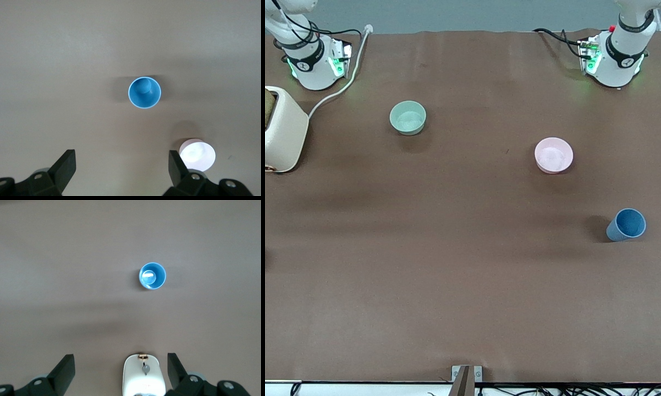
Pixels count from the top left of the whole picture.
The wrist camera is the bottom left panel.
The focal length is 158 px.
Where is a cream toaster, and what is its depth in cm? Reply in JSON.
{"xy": [144, 376], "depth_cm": 47.6}
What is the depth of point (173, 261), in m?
0.582
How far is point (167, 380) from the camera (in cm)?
63.2
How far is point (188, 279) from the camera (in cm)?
58.9
